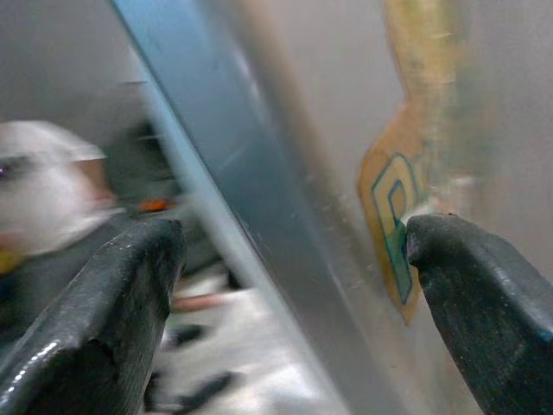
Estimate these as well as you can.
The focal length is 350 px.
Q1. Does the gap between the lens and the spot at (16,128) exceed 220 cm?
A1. no

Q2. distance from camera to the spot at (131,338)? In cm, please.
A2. 6.9 cm

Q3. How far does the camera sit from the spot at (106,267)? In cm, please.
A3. 6.8 cm

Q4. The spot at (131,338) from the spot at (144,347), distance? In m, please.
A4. 0.007 m

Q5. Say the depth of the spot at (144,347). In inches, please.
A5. 2.9 in

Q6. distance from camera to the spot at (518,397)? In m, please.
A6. 0.062 m

